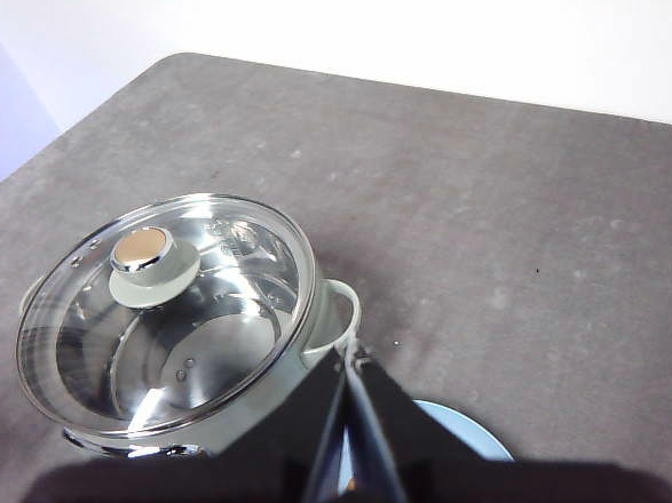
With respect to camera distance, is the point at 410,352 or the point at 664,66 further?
the point at 664,66

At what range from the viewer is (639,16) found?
1.945 ft

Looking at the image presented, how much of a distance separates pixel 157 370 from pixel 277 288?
5.75 inches

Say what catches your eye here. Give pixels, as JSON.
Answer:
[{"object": "plate", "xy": [460, 431]}, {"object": "handle", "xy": [339, 312]}, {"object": "lid", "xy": [166, 312]}]

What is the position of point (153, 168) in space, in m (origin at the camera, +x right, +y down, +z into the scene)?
(-0.273, -0.125, 0.786)

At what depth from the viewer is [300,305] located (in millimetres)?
400

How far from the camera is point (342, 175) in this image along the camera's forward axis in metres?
0.702

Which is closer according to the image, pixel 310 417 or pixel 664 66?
pixel 310 417

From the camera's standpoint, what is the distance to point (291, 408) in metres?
0.093

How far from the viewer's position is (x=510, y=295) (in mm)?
530

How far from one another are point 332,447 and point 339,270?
49.3 centimetres

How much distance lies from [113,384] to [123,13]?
2.739ft

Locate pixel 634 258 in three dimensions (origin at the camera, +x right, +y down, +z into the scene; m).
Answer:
(0.310, 0.008, 0.531)

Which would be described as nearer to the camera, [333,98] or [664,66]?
[664,66]

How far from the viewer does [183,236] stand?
501mm

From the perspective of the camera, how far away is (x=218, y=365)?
52.3cm

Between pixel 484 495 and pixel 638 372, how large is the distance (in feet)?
1.577

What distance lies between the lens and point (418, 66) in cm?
79.4
